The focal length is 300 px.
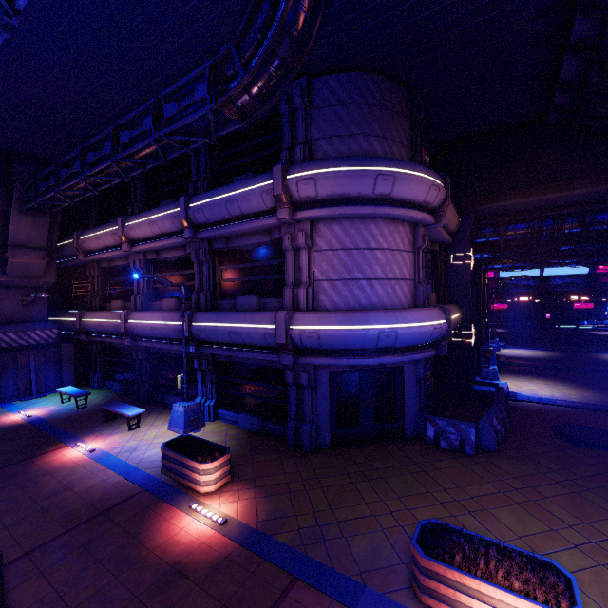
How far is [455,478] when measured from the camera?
27.8 feet

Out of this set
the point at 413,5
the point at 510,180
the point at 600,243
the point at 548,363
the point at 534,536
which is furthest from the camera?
the point at 548,363

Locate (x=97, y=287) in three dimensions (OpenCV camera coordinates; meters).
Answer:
(-12.46, -1.00, 18.33)

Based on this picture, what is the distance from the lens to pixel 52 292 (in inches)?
816

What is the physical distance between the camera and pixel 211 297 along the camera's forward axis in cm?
1284

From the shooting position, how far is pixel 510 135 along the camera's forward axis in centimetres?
1374

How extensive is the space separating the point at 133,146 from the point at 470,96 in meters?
12.3

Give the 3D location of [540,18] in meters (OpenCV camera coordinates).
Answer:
(6.52, -7.89, 8.40)

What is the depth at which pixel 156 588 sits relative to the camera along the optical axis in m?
5.41

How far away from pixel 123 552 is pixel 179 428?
570 cm

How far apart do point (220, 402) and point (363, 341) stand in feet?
24.2

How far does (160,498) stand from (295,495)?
352cm

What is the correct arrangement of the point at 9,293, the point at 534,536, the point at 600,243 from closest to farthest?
the point at 534,536 < the point at 600,243 < the point at 9,293

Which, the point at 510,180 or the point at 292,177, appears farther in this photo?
the point at 510,180

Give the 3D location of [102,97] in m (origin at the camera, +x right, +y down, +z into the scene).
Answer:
(-7.43, -7.60, 11.19)

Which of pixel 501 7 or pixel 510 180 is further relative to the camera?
pixel 510 180

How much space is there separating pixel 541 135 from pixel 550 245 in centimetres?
644

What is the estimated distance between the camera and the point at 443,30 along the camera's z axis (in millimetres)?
8719

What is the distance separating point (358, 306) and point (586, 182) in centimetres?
1096

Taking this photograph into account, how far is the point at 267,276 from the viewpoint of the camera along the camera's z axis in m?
11.6

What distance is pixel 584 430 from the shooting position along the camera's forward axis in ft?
36.1

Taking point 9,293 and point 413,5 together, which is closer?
point 413,5

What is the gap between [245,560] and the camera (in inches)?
235
